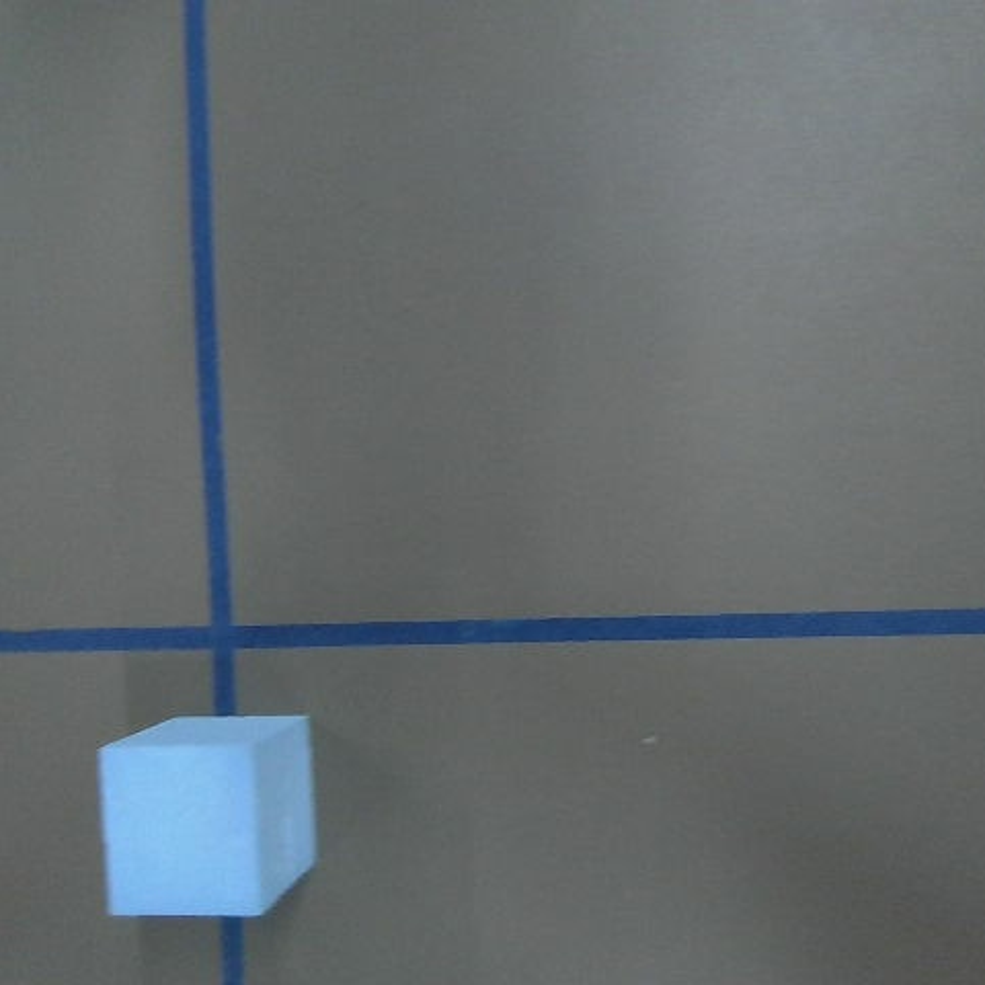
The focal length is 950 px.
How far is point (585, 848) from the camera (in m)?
0.38
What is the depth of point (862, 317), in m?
0.38
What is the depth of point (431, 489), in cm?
39.9
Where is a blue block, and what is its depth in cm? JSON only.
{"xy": [206, 799], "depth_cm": 34.2}
